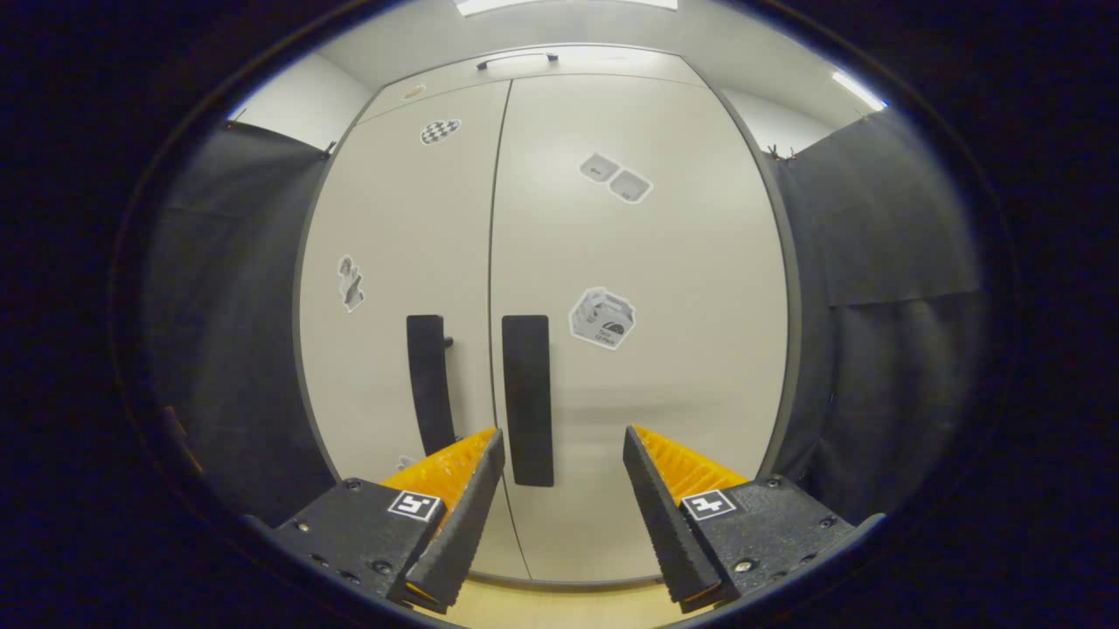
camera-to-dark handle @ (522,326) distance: 17.9 centimetres
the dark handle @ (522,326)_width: 3.0 centimetres
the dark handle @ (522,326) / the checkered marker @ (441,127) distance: 26.7 centimetres
